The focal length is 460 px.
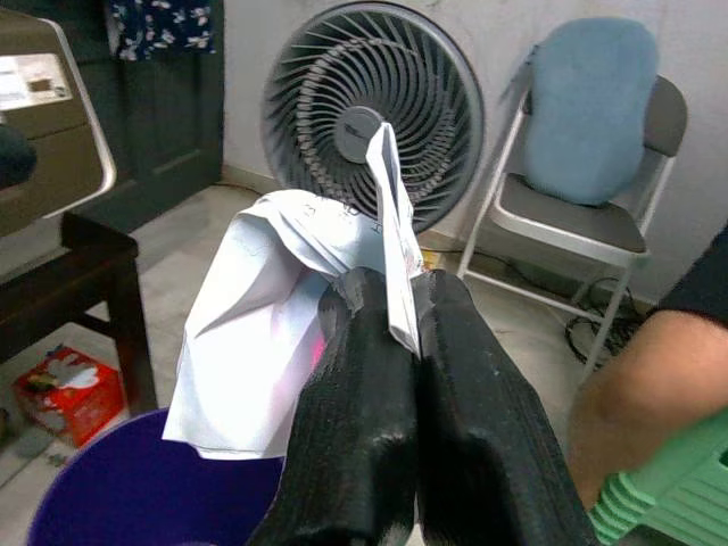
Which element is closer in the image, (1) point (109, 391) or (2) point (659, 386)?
(2) point (659, 386)

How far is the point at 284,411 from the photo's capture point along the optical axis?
110mm

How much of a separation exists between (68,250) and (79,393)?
13.03 inches

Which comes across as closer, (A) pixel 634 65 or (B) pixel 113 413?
(B) pixel 113 413

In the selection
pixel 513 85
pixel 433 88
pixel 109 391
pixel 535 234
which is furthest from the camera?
pixel 513 85

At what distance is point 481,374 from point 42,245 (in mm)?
718

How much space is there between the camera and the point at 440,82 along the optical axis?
1.576 ft

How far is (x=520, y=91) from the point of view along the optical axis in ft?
4.272

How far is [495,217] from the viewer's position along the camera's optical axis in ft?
3.630

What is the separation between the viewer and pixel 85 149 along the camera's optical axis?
58.2 cm

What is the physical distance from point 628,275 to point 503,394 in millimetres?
1200

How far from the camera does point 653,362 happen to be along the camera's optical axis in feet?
1.833

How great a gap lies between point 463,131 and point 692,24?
1.026m

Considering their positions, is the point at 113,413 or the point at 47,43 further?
the point at 113,413

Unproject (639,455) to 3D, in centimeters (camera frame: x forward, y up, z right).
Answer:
(65.5, -26.4, 39.0)

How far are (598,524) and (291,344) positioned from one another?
943 mm

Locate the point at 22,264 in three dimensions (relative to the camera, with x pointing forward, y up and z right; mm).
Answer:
(592, 6, -440)

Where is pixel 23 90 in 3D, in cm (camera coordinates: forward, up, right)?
(50.3, 19.5, -37.2)

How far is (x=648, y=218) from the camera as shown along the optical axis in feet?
3.896

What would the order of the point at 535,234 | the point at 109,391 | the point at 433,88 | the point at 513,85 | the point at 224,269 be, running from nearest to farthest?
the point at 224,269 < the point at 433,88 < the point at 109,391 < the point at 535,234 < the point at 513,85

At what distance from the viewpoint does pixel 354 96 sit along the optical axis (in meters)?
0.509

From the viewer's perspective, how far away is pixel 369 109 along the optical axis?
50.2 centimetres

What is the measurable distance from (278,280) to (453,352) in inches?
2.33
